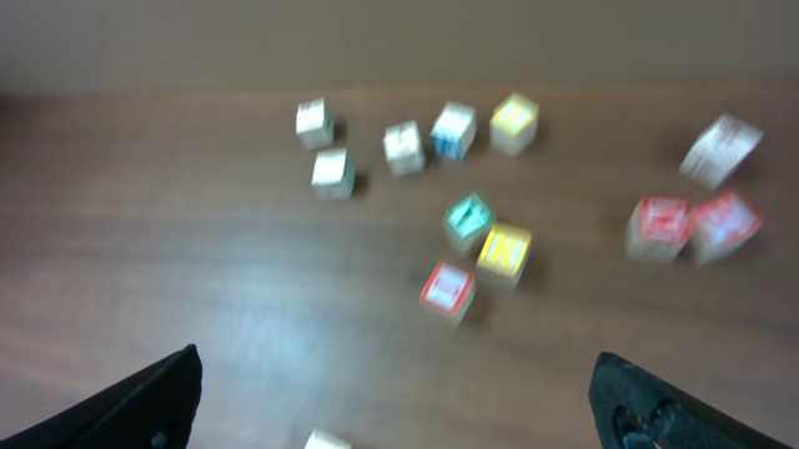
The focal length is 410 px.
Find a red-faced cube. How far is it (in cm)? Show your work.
Location: (725, 222)
Edge pixels: (709, 201), (734, 250)
Apparent size = √((734 - 709)² + (250 - 201)²) = 55 px
Actual size ≈ 3.8 cm
Distance from the camera = focal length · actual size / apparent size = 410 · 3.8 / 55 = 28.3 cm
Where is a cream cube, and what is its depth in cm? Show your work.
Location: (403, 137)
Edge pixels: (398, 125), (409, 172)
Apparent size = √((409 - 398)² + (172 - 125)²) = 48 px
Actual size ≈ 4.6 cm
Distance from the camera = focal length · actual size / apparent size = 410 · 4.6 / 48 = 39.3 cm
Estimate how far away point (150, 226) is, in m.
0.445
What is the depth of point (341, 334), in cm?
33.2
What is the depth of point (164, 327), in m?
0.375
